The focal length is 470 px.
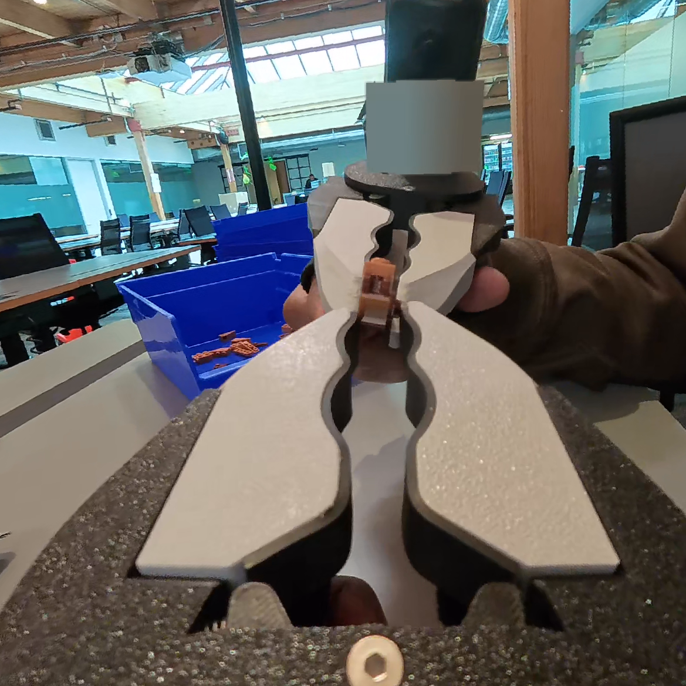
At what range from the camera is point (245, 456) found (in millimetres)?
82

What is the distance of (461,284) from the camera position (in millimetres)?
177

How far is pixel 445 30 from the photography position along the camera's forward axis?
207 mm

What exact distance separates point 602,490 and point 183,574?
0.062m

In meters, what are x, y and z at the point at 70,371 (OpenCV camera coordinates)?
(-0.345, 0.037, 0.638)

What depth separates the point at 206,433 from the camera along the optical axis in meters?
0.087

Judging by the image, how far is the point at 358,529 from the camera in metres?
0.262

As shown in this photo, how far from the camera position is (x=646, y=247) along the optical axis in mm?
363

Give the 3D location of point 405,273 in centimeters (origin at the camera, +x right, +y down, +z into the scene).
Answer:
(2.3, -2.5, 16.8)

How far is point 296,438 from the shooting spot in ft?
0.276

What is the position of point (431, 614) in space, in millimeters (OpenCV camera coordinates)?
(40, 119, 203)

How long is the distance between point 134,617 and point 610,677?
0.179ft

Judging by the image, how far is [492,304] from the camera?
0.231 meters

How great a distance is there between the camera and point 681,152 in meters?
0.799

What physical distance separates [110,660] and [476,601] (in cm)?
4.3
